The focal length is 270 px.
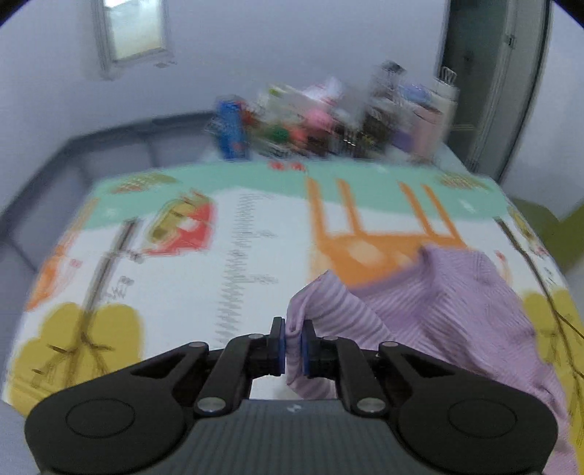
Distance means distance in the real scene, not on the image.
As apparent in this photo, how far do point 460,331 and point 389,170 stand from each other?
46.6 centimetres

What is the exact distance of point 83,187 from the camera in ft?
4.638

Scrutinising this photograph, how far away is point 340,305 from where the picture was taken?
154mm

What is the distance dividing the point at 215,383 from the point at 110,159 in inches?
72.38

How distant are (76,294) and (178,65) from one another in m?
1.225

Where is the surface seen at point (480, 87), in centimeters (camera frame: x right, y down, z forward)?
(144.0, -128.9, 142.3)

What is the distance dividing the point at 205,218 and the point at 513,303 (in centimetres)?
56.3

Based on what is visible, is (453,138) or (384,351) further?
(453,138)

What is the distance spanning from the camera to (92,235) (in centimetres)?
47.8

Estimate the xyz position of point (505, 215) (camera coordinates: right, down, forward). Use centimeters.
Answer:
(54.4, -10.1, 53.8)

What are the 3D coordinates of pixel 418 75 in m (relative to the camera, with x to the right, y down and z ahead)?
(0.629, -0.898, 1.038)

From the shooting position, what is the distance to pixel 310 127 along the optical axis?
64.1cm

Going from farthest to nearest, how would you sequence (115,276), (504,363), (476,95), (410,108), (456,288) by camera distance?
(476,95) > (410,108) > (115,276) > (456,288) > (504,363)

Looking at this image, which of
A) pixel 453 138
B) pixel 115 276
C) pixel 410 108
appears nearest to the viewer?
pixel 115 276

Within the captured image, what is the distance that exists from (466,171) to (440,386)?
2.675 feet

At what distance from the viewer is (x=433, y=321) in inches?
12.21

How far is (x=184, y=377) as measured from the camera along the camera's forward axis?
7.1 centimetres

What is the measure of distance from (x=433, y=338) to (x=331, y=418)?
0.321 m

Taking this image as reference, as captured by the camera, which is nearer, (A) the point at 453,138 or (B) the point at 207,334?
(B) the point at 207,334

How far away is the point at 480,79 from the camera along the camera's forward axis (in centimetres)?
139.0

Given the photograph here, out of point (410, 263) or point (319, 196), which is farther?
point (319, 196)

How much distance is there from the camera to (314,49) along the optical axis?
3.265 ft

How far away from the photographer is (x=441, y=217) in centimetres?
51.5
